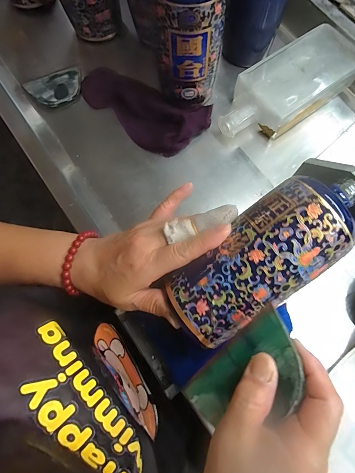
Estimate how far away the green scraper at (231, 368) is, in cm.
20.3
